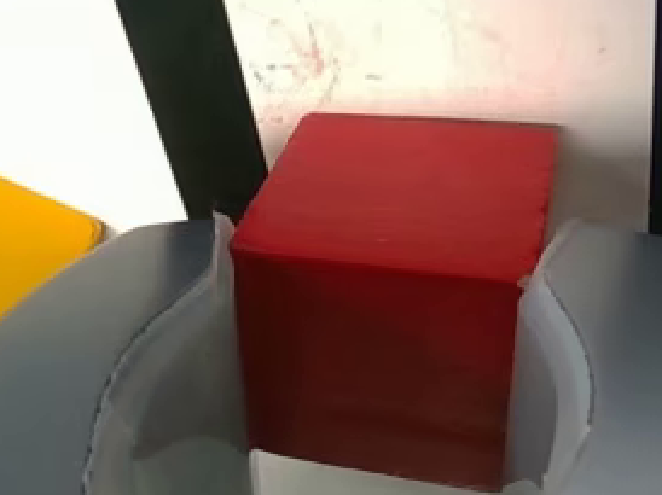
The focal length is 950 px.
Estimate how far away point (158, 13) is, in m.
0.149
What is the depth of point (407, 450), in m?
0.128
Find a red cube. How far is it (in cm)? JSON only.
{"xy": [390, 237], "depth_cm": 11.9}
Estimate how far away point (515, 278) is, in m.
0.110
